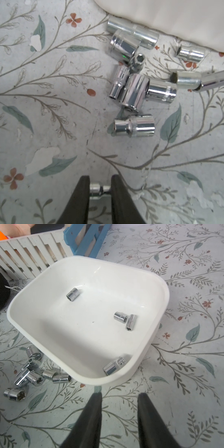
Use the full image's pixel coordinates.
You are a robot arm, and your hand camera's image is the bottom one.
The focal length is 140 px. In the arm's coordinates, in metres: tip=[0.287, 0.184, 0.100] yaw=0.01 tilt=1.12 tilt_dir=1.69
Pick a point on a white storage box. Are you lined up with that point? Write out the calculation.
White storage box: at (165, 292)
Spot straight below the gripper: (135, 416)
Gap right in the picture ≈ 0.053 m
Gap up in the picture ≈ 0.114 m
Picture right, in the arm's axes = (cos(yaw), sin(yaw)) = (cos(0.01), sin(0.01)) = (1.000, 0.010)
Picture up, in the arm's axes = (-sin(yaw), cos(yaw)) = (-0.010, 1.000)
Move = gap right × picture right + gap up × picture up = 0.053 × (1.000, 0.010) + 0.114 × (-0.010, 1.000) = (0.052, 0.115) m
Target = tip + move = (0.287, 0.184) + (0.052, 0.115) = (0.339, 0.299) m
Length of the move = √(0.052² + 0.115²) = 0.126 m
Lined up (within 0.02 m)? 0.126 ≥ 0.02, so no
